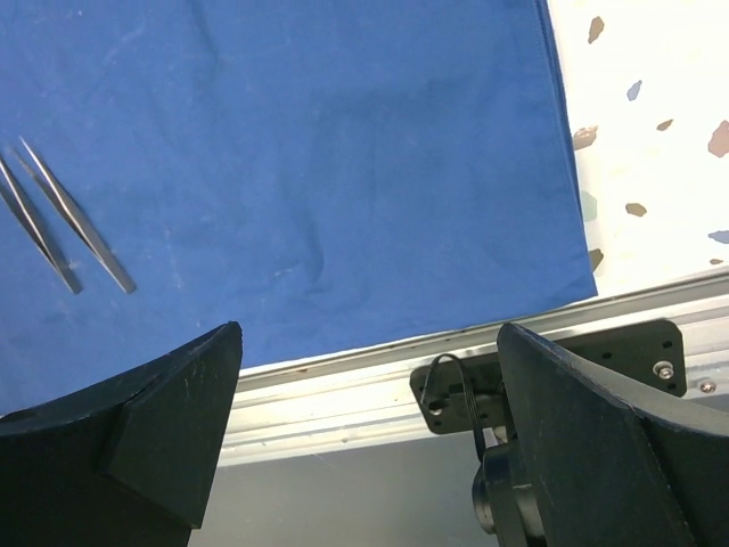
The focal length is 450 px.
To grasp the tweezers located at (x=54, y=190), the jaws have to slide left.
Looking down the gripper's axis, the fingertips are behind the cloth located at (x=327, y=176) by 0.158 metres.
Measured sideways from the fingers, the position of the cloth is 0.029 metres left.
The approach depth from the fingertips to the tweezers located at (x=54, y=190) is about 0.173 metres.
